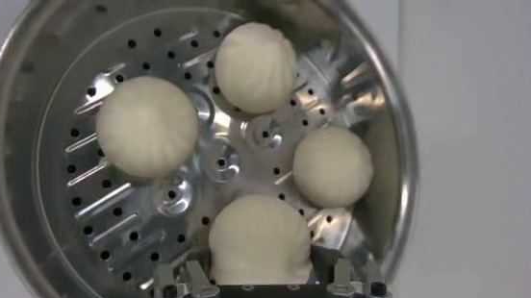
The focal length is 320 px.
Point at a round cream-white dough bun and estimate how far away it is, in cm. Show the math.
Location: (256, 70)
Opposite edges: (255, 23), (255, 112)
Apparent size = 112 - 23 = 89 px
Physical size: about 7.2 cm
Distance = focal length * physical size / apparent size = 320 * 7.2 / 89 = 25.9 cm
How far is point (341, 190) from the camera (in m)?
0.273
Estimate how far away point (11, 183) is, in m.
0.181
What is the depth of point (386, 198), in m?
0.258
